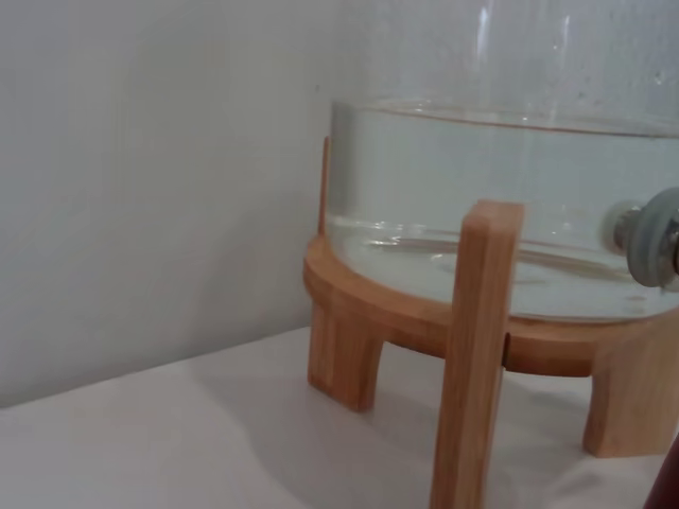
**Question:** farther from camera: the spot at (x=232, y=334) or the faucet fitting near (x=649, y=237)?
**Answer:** the spot at (x=232, y=334)

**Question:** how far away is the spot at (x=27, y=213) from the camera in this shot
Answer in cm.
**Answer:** 31.8 centimetres

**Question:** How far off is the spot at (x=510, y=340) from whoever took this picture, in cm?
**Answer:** 20.2 centimetres

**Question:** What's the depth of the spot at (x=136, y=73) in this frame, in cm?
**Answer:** 32.8 centimetres

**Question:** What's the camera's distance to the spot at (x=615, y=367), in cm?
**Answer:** 30.1 centimetres

